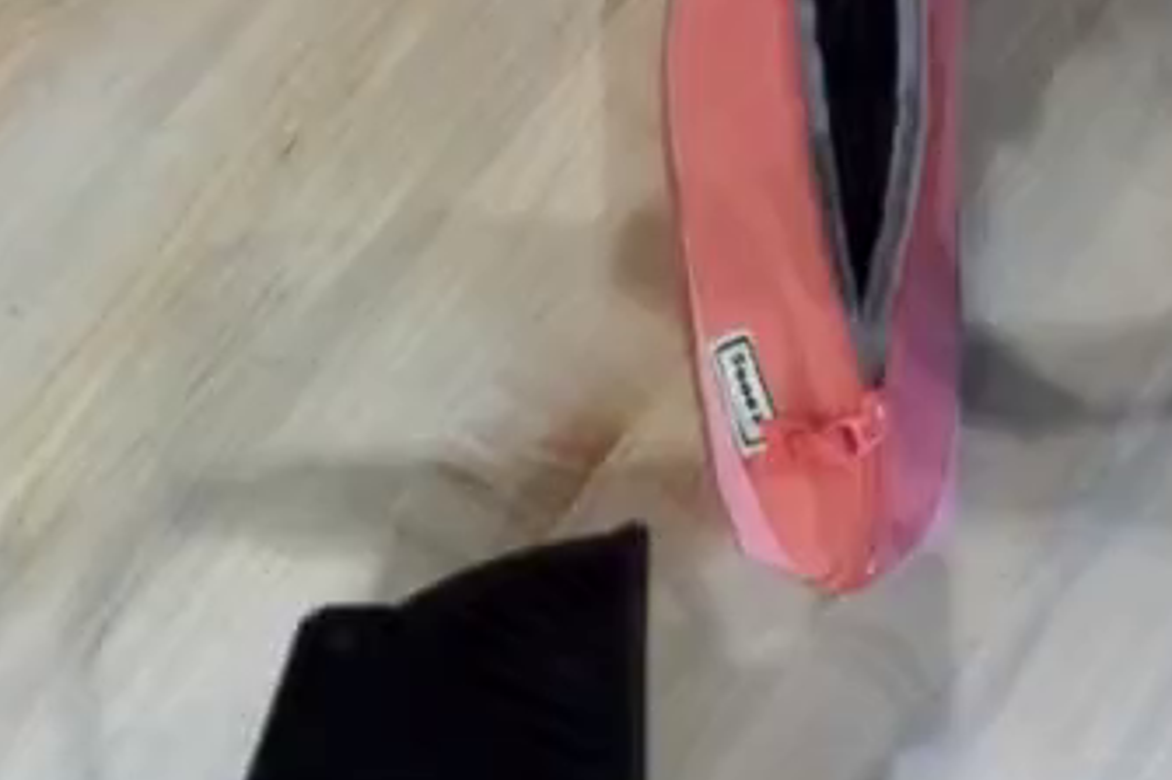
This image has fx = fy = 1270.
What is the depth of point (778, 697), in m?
0.427
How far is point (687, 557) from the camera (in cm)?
42.7
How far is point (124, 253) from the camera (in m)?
0.413
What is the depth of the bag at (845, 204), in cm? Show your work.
Actual size ≈ 8.7 cm
Opposite edges: (678, 203), (955, 206)
Size in the image = sqrt((955 - 678)^2 + (206 - 203)^2) = 277 px
Distance from the camera = focal length * actual size / size in the image = 1270 * 8.7 / 277 = 39.9 cm
